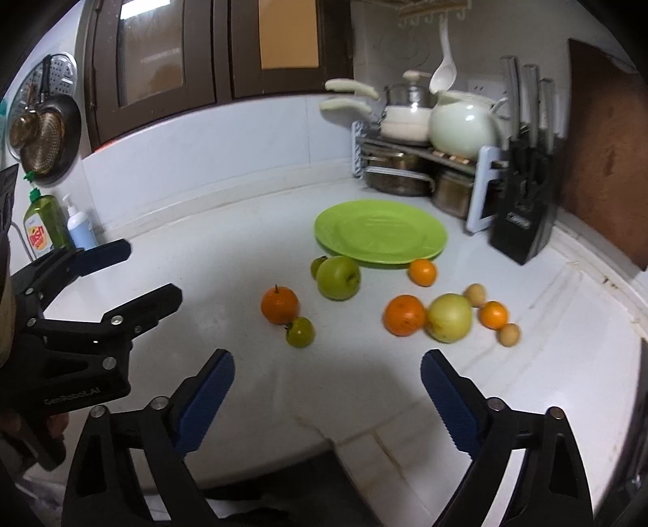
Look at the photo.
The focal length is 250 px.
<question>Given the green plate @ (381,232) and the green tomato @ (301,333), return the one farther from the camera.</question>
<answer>green plate</answer>
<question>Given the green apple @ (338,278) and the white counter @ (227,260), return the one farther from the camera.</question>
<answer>white counter</answer>
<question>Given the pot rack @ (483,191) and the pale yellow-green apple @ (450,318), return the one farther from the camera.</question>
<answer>pot rack</answer>
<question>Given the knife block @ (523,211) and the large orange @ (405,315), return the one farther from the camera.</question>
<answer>knife block</answer>
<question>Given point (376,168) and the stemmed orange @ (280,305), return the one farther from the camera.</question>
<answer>point (376,168)</answer>
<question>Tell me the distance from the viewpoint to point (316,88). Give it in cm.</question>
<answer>55.7</answer>
